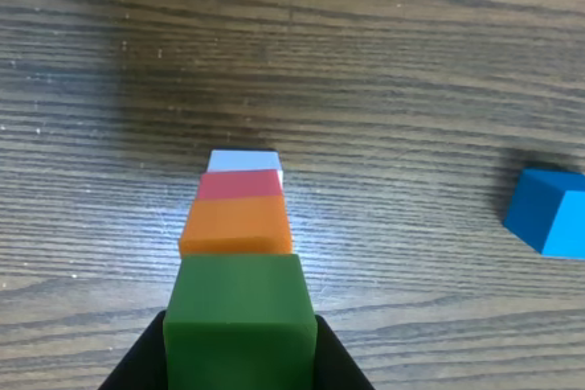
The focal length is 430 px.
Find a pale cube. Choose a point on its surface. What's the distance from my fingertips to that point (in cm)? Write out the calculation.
Where the fingertips would meet: at (236, 338), depth ≈ 9.9 cm
Pale cube: at (246, 163), depth ≈ 15.5 cm
Forward = object depth − fingertip depth = 15.5 − 9.9 = 5.6 cm
Right of the fingertips ≈ 0.4 cm
Down from the fingertips ≈ -4.6 cm
Total distance = √(forward² + right² + down²) = √(5.6² + 0.4² + (-4.6)²) = 7.3 cm
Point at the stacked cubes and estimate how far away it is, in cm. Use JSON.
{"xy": [237, 221], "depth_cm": 10.5}
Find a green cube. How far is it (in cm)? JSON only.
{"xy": [240, 347], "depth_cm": 7.4}
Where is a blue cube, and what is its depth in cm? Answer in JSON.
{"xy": [569, 214], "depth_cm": 15.1}
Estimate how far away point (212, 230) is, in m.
0.102
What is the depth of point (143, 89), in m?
0.163
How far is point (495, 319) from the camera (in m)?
0.199
